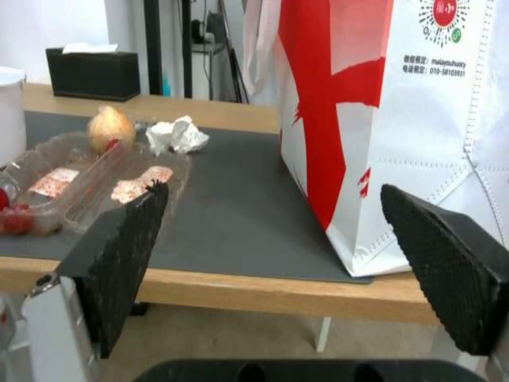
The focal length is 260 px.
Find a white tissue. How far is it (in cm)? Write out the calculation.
Position in the image: (181, 134)
Edges: (149, 143), (199, 131)
Apparent size = √((199 - 149)² + (143 - 131)²) = 51 px
True size ≈ 9.1 cm
Distance = focal length · true size / apparent size = 260 · 9.1 / 51 = 46.4 cm
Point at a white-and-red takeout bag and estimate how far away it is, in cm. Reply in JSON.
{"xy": [393, 88], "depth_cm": 22.0}
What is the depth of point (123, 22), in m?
0.942
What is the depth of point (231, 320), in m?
1.177
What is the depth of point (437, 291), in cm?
8.9
